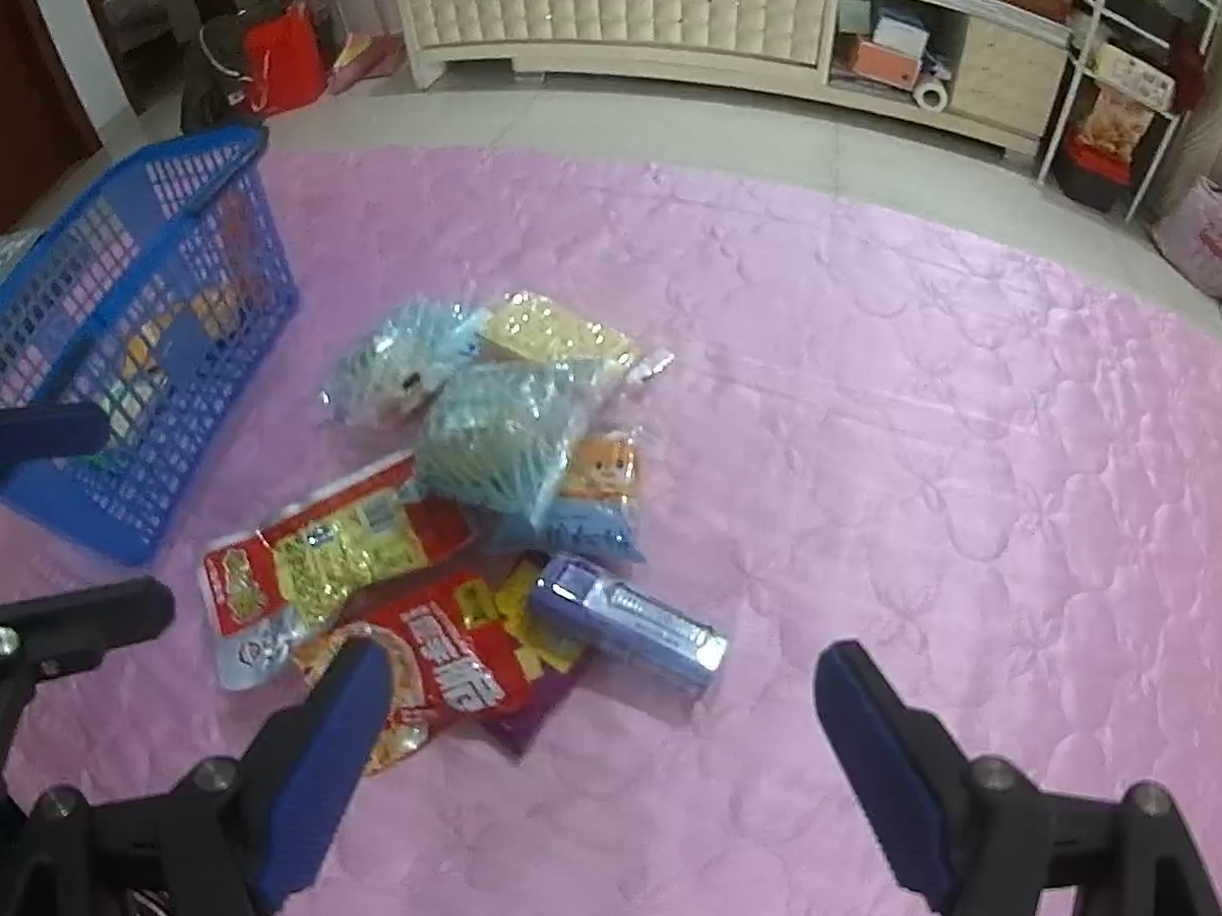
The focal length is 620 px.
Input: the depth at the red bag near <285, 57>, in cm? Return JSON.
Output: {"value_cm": 134.7}
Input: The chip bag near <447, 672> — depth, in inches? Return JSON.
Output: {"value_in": 8.6}
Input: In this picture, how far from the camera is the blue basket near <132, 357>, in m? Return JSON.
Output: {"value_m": 0.227}
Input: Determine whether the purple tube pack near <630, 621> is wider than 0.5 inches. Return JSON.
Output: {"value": true}
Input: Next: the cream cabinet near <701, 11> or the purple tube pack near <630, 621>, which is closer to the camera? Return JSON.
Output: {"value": "purple tube pack"}
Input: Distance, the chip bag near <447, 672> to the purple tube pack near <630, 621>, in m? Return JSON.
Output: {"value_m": 0.071}
